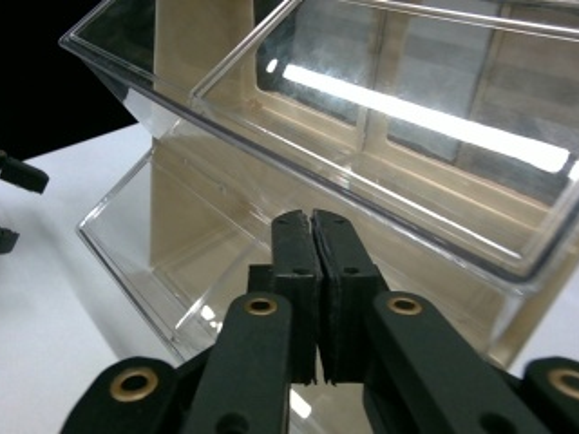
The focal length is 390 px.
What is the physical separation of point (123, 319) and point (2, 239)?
11.4 centimetres

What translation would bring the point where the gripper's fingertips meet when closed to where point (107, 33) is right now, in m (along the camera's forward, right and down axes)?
(0.109, -0.109, -0.113)

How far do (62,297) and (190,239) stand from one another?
120 mm

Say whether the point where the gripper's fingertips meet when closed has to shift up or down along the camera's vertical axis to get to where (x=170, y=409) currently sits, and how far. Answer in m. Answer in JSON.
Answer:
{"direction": "down", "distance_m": 0.019}

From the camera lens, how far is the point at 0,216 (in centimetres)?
41.6

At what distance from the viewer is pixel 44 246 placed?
1.242 feet

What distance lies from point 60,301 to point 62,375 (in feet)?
0.245

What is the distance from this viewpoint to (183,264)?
1.170ft

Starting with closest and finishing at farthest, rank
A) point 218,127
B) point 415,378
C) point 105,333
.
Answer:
point 415,378, point 218,127, point 105,333

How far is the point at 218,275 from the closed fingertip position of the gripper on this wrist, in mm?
248

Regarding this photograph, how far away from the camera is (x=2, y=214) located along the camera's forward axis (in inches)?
16.46

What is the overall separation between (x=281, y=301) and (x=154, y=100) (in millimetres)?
128

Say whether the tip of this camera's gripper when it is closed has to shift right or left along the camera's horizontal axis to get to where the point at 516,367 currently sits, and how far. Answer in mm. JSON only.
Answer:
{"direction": "right", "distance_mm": 160}

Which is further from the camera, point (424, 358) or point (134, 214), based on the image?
point (134, 214)

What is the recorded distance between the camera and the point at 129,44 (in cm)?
22.9

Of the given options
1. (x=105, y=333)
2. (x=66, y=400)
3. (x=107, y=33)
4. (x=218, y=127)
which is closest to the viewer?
(x=218, y=127)

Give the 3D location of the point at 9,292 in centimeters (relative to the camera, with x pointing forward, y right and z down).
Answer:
(33.4, -24.6, 6.6)

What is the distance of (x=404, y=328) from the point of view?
0.212 feet

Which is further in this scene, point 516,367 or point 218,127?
point 516,367

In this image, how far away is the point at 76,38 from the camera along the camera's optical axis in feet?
0.697

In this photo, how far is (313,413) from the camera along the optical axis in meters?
0.255

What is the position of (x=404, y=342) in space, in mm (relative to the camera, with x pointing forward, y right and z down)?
(61, 18, 19)

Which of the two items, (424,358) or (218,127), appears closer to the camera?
(424,358)

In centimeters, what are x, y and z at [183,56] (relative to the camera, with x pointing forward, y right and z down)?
(26.1, -7.1, -10.8)

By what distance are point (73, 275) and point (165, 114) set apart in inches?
9.62

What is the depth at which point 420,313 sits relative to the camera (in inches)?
2.73
